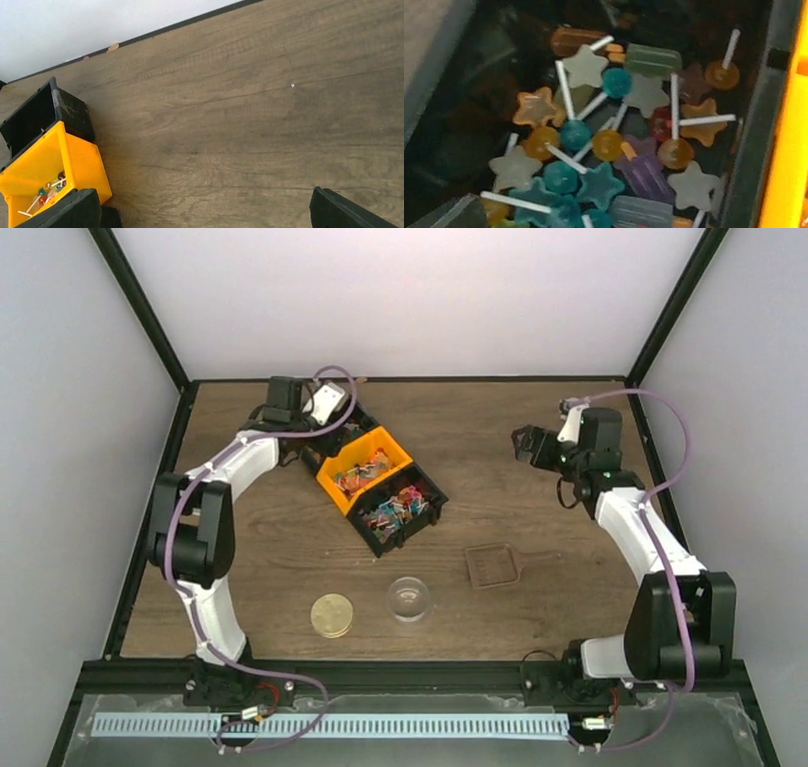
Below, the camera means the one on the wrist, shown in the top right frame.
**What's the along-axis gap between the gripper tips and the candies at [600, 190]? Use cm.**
8.4 centimetres forward.

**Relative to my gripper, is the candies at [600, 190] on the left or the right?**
Left!

